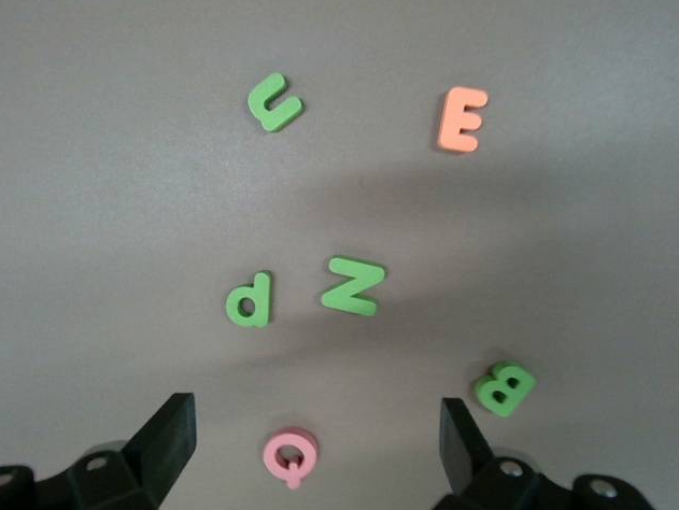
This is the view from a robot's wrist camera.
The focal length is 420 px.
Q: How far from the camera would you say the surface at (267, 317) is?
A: Approximately 9.5 inches.
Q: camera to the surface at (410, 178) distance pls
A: 9.1 inches or so.
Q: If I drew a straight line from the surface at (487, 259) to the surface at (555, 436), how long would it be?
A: Straight line: 4.9 inches.
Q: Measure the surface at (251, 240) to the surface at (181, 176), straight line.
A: roughly 2.0 inches
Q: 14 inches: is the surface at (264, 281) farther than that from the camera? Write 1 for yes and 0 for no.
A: 0
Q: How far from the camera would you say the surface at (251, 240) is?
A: Estimated at 9.4 inches.
